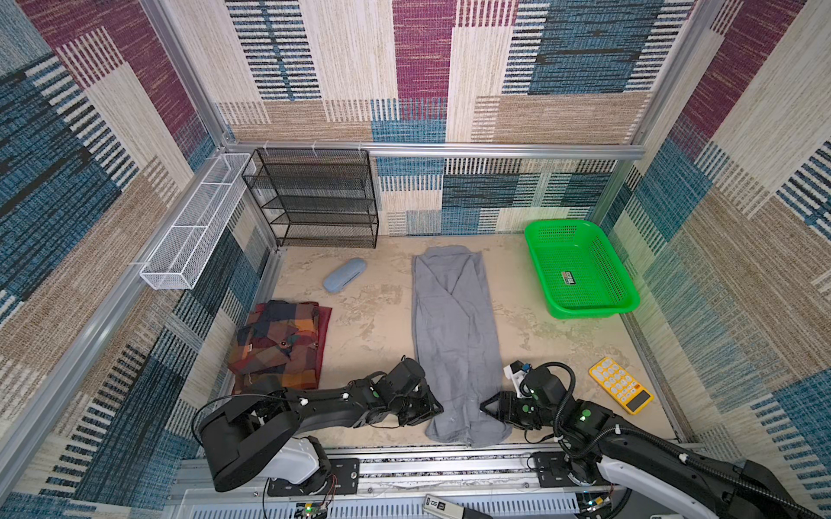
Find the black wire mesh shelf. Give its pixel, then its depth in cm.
(310, 198), 113.8 cm
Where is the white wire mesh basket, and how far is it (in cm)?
(178, 257), 72.0 cm
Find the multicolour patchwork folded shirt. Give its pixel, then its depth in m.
(252, 339), 0.919 m
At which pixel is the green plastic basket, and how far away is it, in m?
(579, 275), 1.115 m
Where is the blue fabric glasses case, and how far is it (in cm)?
(352, 268), 111.3 cm
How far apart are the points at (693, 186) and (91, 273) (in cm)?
126.7
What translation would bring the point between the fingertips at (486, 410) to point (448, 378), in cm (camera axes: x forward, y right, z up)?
5.9, -9.0, 6.1
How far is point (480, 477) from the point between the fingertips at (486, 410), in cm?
14.5
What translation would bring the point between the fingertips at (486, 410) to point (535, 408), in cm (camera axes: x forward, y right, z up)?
-11.5, 8.3, 5.3
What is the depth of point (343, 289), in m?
1.085
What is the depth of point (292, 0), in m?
0.704
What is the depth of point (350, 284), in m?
1.094
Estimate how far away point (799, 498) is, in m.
0.590
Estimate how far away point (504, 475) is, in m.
0.759
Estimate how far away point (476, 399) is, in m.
0.842
